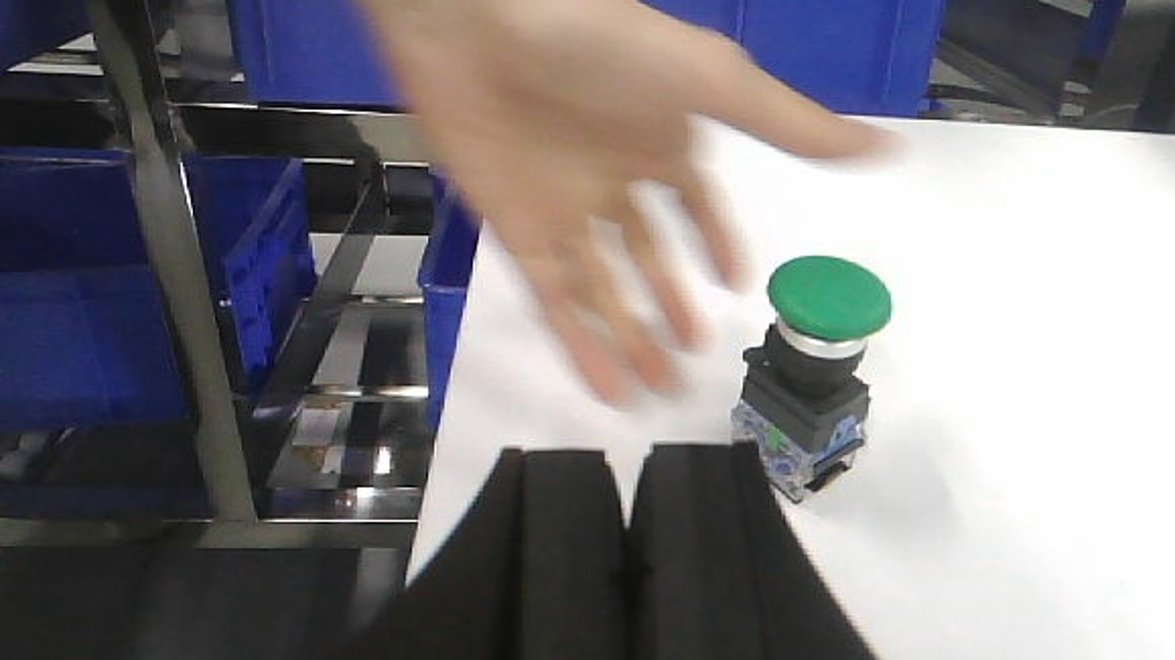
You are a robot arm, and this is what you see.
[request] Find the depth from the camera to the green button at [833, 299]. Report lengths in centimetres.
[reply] About 30.0 centimetres.
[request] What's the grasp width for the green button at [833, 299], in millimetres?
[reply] About 35 millimetres.
